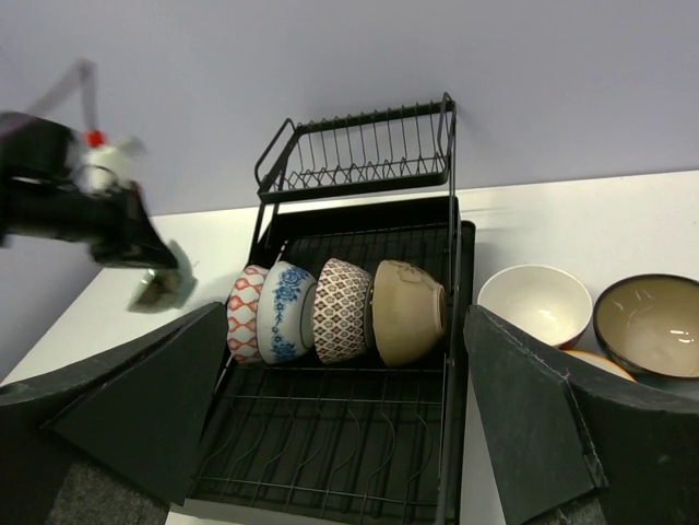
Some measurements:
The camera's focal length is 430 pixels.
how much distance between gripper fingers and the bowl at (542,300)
413 millimetres
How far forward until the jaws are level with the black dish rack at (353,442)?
57 millimetres
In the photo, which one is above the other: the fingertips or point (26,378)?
the fingertips
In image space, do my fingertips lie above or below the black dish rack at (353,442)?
above
